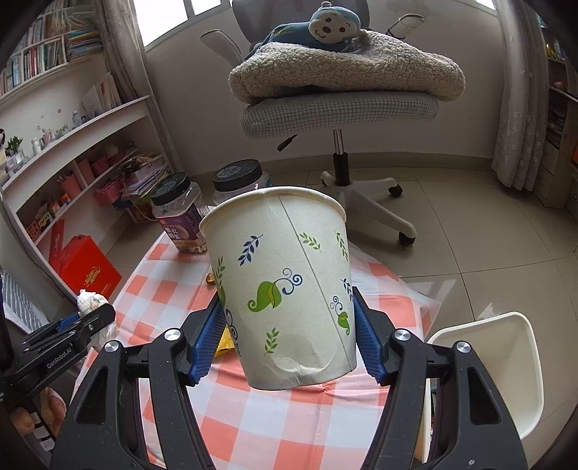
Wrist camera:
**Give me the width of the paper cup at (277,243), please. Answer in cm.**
5.9 cm

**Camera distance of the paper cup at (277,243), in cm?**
It's about 8.7 cm away.

